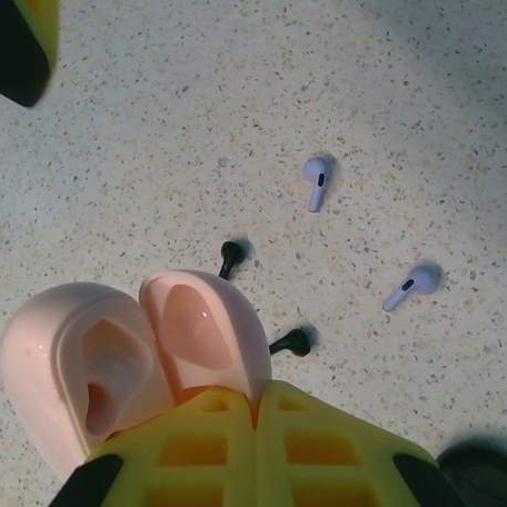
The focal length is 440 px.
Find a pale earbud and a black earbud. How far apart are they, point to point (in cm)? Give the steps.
Pale earbud: at (316, 170), depth ≈ 26.0 cm
Black earbud: at (296, 340), depth ≈ 25.1 cm
Gap across the image ≈ 10.0 cm
Depth gap = 26.0 − 25.1 = 0.9 cm
Straight-line distance = √(gap across the image² + depth gap²) = √(10.0² + 0.9²) = 10.0 cm
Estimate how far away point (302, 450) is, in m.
0.07
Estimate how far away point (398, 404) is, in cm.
24.0
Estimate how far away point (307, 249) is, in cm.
26.7
